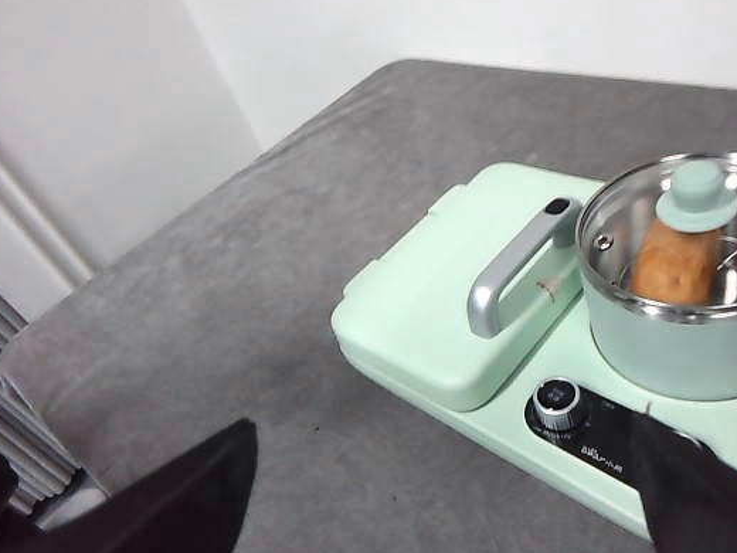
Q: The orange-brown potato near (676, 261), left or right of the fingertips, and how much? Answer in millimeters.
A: right by 151
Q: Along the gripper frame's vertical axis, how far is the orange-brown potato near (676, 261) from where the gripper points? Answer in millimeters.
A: down by 64
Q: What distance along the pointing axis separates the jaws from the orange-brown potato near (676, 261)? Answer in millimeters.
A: 288
